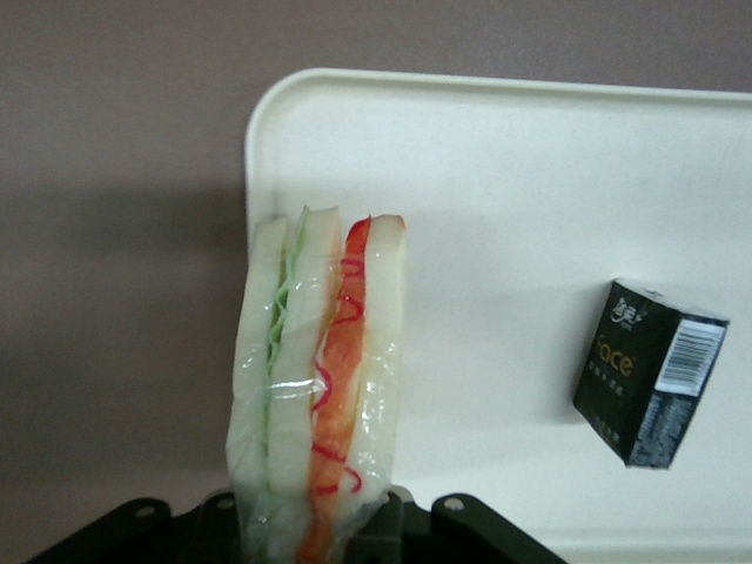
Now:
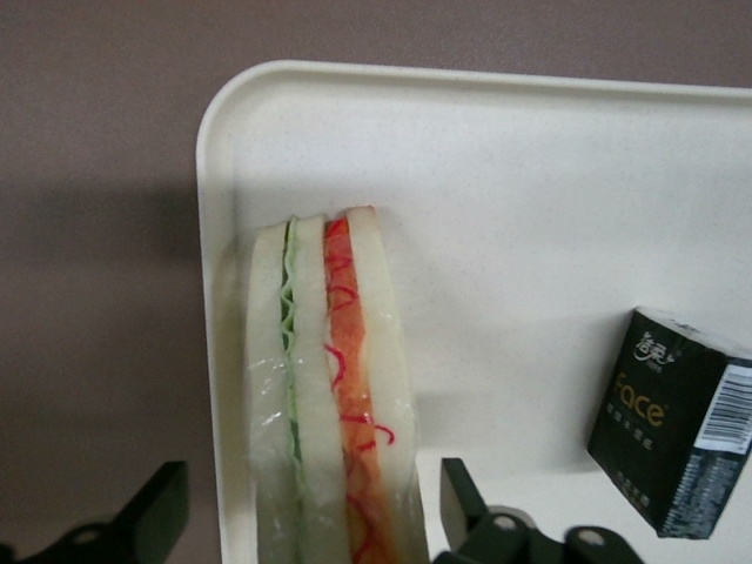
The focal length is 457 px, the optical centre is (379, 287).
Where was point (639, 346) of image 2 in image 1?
[615, 310]
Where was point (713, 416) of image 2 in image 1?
[670, 363]
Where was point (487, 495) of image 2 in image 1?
[485, 442]
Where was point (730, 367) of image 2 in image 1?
[683, 321]
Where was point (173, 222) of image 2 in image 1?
[222, 202]
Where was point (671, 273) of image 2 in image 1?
[645, 249]
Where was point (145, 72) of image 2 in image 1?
[202, 77]
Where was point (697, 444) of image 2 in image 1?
[657, 387]
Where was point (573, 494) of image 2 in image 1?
[561, 442]
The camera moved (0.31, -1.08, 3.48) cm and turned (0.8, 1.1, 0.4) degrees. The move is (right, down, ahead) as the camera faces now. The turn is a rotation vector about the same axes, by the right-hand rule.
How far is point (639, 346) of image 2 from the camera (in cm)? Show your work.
Match in image 1: (615, 310)
Lens distortion: small
Corrected for the turn = (615, 310) rotated by (-0.8, -1.1, -0.4) degrees = (604, 315)
Shift in x = 604 − 639 = -35 px
Pixels from centre = 604 − 379 = 225 px
Depth = (focal length × move right − pixels from centre × move ahead) / shift = (457 × 0.31 − 225 × 3.48) / (-35) = (141.67 − 783) / (-35) = -641.33 / (-35) = 18.3 cm
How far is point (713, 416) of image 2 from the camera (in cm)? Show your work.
Match in image 1: (670, 363)
Lens distortion: small
Corrected for the turn = (670, 363) rotated by (-0.8, -1.1, -0.4) degrees = (659, 367)
Shift in x = 659 − 713 = -54 px
Pixels from centre = 659 − 379 = 280 px
Depth = (focal length × move right − pixels from centre × move ahead) / shift = (457 × 0.31 − 280 × 3.48) / (-54) = (141.67 − 974.4) / (-54) = -832.73 / (-54) = 15.4 cm
